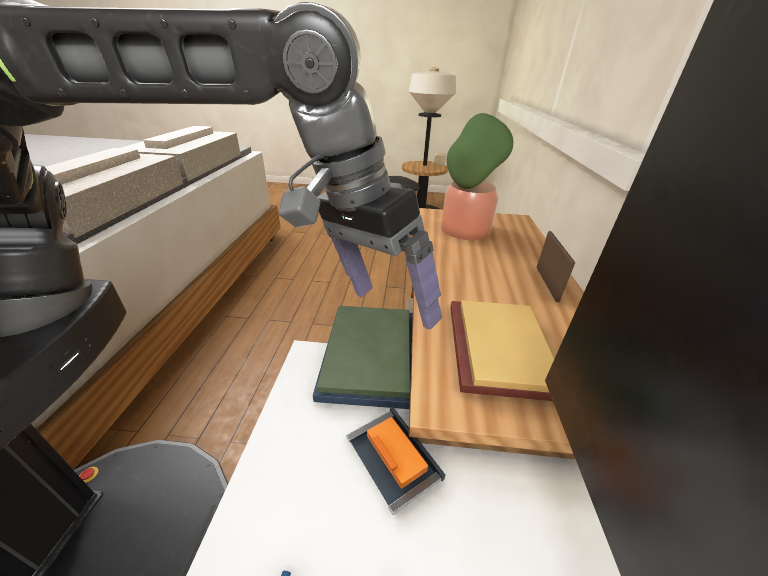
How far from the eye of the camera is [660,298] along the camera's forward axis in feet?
0.831

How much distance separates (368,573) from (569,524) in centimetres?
30.2

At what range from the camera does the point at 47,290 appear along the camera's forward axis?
21.13 inches

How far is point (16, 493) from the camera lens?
2.388ft

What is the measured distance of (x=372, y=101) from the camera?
141.49 inches

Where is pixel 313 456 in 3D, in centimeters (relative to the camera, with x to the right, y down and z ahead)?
(-12.0, 28.7, 57.1)

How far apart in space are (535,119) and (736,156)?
222.8cm

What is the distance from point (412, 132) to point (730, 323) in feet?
12.920

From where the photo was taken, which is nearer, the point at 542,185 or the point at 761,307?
the point at 761,307

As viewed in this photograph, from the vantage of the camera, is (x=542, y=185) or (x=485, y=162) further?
(x=542, y=185)

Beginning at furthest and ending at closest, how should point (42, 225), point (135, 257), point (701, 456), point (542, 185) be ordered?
1. point (542, 185)
2. point (135, 257)
3. point (42, 225)
4. point (701, 456)

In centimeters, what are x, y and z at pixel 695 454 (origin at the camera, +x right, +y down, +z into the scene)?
(19.8, 10.6, 21.4)

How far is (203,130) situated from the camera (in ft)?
6.773

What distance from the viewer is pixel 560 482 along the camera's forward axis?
1.800 ft

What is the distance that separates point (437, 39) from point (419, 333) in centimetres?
356.6

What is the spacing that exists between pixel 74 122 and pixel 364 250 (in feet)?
13.484

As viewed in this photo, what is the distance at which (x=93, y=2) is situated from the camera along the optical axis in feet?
10.956

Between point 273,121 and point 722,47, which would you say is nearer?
point 722,47

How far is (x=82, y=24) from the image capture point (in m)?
0.231

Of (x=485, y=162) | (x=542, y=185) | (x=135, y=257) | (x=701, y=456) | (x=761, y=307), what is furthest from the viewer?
(x=542, y=185)

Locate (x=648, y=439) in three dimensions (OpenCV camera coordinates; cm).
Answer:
(20.0, 11.5, 25.4)

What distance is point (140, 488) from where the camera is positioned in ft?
3.136

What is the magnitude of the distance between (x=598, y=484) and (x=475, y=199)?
0.910 metres
